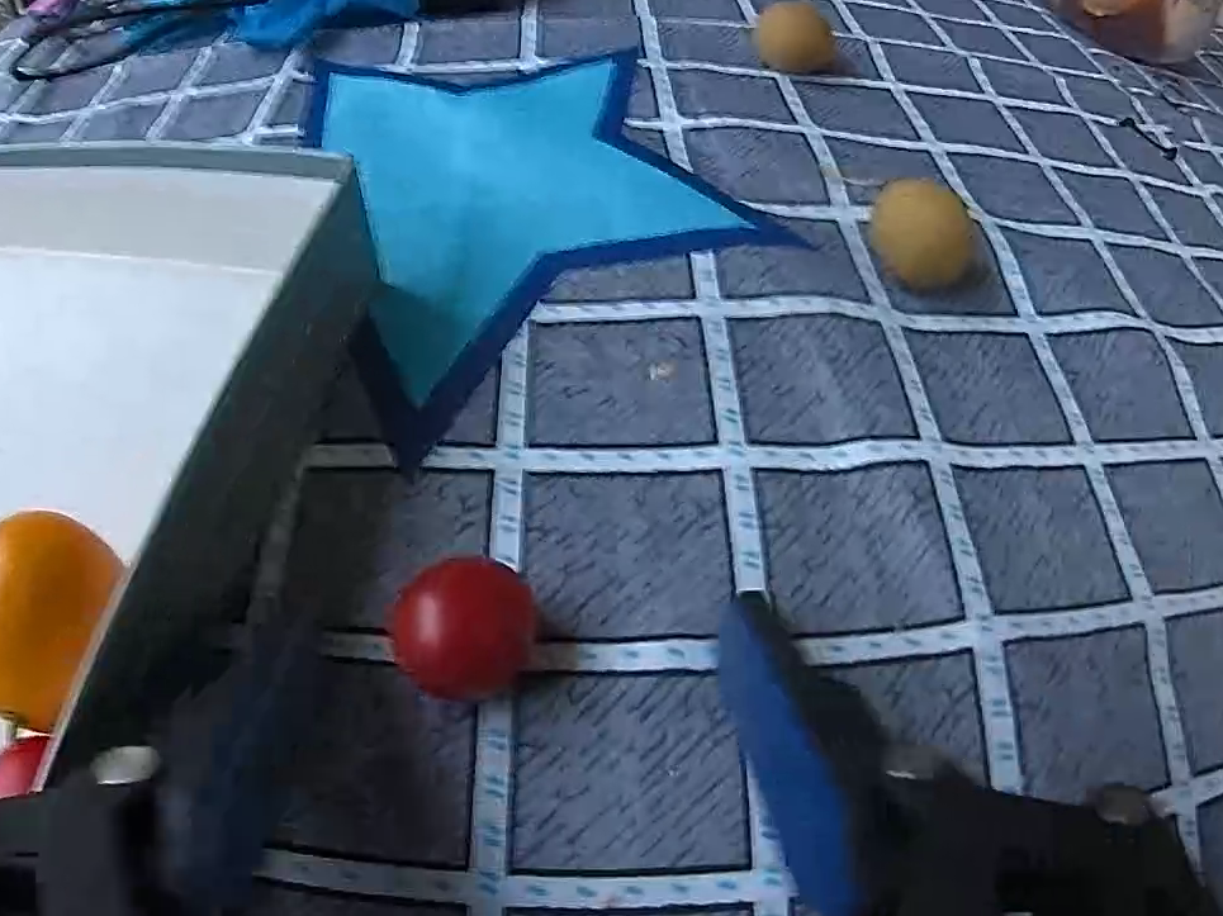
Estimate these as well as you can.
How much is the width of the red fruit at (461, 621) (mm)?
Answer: 22 mm.
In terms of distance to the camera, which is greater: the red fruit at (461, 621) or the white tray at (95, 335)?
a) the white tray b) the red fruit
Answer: a
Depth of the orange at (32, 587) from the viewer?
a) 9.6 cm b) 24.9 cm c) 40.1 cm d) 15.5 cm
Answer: a
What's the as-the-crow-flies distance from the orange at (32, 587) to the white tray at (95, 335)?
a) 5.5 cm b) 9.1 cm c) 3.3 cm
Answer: b
